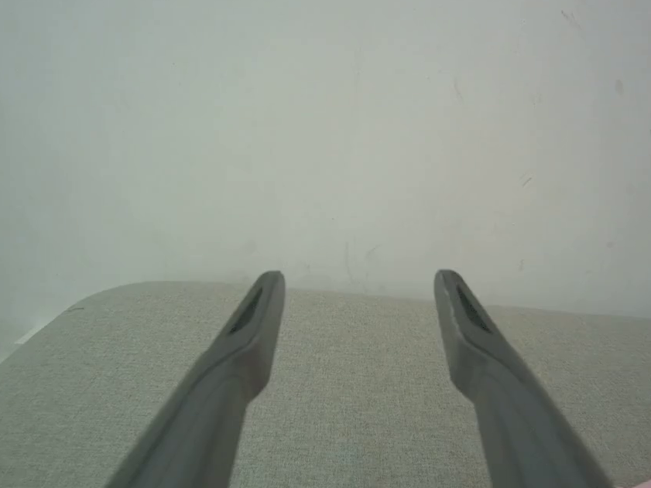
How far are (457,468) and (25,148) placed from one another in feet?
2.126

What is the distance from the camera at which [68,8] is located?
0.470 meters

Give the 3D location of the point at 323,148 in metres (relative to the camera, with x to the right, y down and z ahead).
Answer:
(-0.003, -0.127, 0.509)

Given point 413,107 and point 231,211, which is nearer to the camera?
point 413,107

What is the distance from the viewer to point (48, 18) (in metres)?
0.478

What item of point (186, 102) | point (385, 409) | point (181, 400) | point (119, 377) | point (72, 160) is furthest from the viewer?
point (72, 160)

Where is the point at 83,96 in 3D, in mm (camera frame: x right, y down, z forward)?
(-312, -191, 516)

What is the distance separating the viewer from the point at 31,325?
0.708 metres

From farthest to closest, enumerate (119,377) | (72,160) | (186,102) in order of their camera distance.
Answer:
(72,160) → (186,102) → (119,377)

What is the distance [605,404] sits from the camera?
0.915 feet

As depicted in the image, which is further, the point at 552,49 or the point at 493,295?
the point at 493,295

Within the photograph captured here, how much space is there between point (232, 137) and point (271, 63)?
0.109 meters

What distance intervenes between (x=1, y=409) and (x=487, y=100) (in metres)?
0.552

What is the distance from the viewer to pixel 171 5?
0.456 meters

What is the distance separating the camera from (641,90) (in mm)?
423

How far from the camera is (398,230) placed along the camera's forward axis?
21.69 inches

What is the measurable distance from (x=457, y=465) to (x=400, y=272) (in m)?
0.359

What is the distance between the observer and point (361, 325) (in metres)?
0.381

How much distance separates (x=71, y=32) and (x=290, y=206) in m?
0.339

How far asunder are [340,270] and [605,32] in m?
0.467

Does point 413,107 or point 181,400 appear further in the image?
point 413,107

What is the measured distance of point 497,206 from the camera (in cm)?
51.5

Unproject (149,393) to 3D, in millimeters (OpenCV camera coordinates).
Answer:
(-129, 110, 300)
